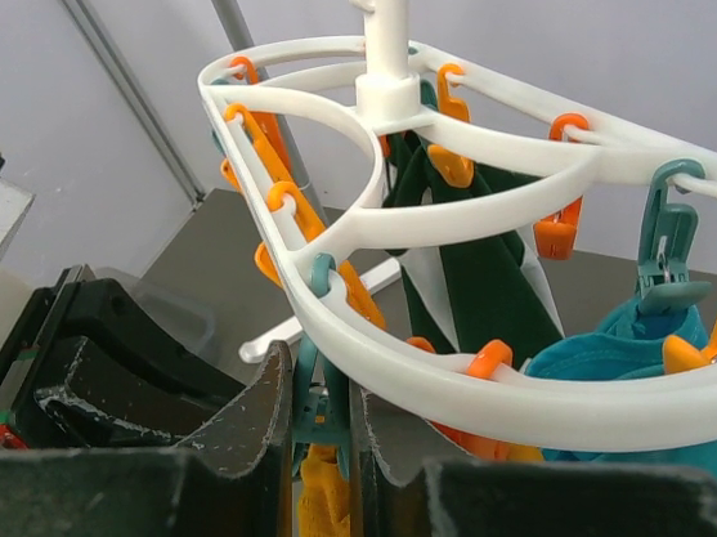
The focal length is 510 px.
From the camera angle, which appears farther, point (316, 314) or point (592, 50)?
point (592, 50)

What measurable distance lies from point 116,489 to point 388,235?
116 millimetres

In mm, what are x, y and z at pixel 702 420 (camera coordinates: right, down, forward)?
(58, 26, 86)

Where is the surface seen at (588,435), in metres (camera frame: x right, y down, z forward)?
(0.039, 0.028, 0.085)

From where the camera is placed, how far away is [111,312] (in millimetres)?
169

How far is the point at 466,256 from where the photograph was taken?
14.99 inches

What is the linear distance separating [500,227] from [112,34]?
88.9 centimetres

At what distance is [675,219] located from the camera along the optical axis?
169mm

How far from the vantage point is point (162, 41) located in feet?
2.583

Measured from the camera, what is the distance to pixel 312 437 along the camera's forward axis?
12.7 cm

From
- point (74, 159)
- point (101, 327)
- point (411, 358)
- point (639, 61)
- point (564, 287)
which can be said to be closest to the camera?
point (411, 358)

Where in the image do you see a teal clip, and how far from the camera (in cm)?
[313, 426], 12.6 cm

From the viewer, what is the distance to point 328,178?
882mm

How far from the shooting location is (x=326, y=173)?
0.871 metres

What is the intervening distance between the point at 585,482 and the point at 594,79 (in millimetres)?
615

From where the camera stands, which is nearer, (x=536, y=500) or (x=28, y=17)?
(x=536, y=500)

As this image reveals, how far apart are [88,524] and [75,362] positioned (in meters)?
0.137

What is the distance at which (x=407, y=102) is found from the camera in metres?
0.206
